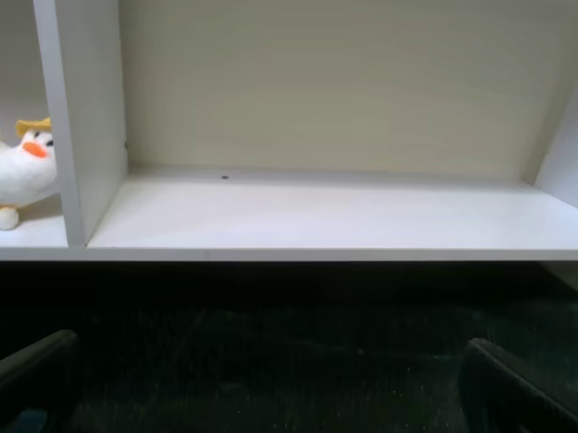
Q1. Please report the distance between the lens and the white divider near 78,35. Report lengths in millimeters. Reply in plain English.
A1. Looks like 275 mm.

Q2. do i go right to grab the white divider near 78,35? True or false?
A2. False

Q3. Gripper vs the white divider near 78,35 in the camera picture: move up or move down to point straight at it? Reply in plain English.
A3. In the picture, up.

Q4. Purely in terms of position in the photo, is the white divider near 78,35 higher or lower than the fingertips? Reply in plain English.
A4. In the photo, the white divider near 78,35 appears higher than the fingertips.

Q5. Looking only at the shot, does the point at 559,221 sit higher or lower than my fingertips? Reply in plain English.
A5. The point at 559,221 is higher in the shot.

